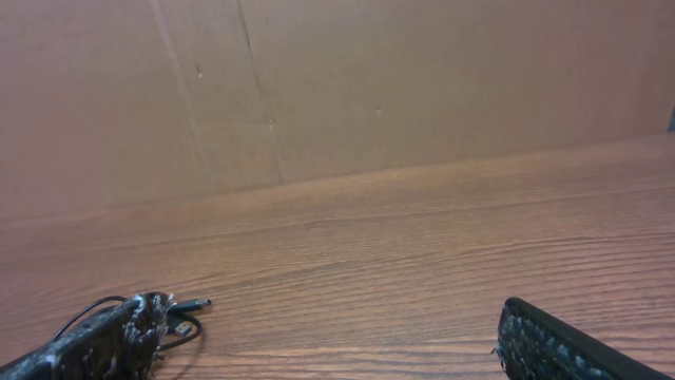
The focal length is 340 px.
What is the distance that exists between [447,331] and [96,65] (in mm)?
676

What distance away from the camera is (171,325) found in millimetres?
357

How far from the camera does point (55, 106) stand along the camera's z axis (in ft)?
2.043

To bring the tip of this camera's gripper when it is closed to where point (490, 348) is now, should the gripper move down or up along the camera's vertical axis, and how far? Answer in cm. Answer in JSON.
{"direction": "down", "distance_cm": 9.5}

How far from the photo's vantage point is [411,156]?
62.2cm

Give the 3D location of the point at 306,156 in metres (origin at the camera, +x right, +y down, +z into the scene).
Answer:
(-0.052, -0.058, 0.635)

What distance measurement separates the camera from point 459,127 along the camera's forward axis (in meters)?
0.592

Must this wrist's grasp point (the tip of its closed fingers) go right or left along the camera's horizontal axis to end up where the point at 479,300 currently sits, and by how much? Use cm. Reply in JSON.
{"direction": "right", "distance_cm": 13.8}

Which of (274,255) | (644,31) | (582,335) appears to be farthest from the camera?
(644,31)

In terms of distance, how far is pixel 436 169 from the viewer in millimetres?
596

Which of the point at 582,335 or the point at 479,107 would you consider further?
the point at 479,107

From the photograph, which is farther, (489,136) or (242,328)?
(489,136)

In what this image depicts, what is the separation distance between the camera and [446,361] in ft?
0.896

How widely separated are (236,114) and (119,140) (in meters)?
0.240

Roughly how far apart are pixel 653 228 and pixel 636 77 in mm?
309

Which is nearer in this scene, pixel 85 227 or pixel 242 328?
pixel 242 328

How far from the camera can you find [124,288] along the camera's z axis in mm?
440

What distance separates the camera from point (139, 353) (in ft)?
0.278

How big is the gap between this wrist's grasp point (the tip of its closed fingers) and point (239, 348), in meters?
0.270

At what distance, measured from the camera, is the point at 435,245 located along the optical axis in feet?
1.343

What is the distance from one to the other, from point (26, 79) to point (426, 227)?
0.729 meters

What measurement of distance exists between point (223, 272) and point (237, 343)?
0.407 feet

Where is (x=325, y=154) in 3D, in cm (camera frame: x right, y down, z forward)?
(-1.6, -6.2, 63.1)

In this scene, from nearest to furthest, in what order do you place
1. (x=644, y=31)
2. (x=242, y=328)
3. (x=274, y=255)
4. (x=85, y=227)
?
(x=242, y=328), (x=274, y=255), (x=644, y=31), (x=85, y=227)

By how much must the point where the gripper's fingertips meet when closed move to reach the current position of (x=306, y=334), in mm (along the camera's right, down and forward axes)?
(-26, 103, 229)

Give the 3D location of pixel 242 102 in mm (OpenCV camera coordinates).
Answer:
(-162, -150, 599)

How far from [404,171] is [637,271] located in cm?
35.0
